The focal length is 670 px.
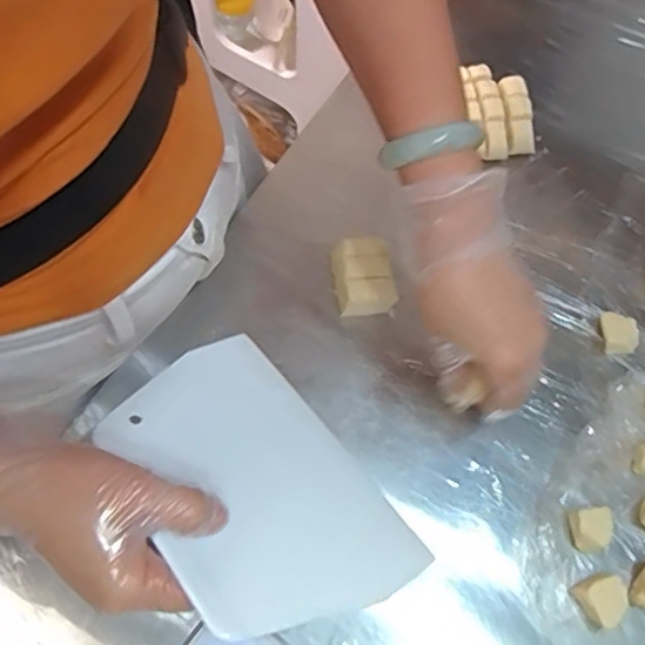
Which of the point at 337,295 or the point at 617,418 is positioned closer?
the point at 617,418

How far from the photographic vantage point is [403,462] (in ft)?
1.549

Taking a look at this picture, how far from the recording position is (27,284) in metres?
0.359

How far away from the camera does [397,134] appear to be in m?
0.366

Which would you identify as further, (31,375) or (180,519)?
(31,375)

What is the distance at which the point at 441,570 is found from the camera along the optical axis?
17.51 inches

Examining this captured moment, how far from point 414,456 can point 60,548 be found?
240 millimetres

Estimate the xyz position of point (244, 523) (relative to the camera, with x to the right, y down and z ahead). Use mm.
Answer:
(-39, 104, 361)

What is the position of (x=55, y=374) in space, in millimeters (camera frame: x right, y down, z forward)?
(-169, 32, 441)

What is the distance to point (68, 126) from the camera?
302 mm

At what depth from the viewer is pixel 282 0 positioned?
1.165m

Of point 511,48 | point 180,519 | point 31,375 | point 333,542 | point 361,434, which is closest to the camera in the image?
point 180,519

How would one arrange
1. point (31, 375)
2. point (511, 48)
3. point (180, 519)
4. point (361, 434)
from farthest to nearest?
point (511, 48)
point (361, 434)
point (31, 375)
point (180, 519)

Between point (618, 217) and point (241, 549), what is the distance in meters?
0.421

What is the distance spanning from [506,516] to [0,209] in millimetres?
363

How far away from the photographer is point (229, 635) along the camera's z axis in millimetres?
318

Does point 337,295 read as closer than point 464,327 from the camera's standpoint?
No

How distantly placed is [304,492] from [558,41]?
540 millimetres

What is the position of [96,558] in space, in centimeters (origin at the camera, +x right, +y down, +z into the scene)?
(-10.2, 10.7, 32.1)

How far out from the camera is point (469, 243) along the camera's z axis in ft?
1.188

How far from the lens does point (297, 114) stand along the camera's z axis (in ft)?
4.098

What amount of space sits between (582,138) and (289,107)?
746mm

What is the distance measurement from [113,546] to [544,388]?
32.5cm
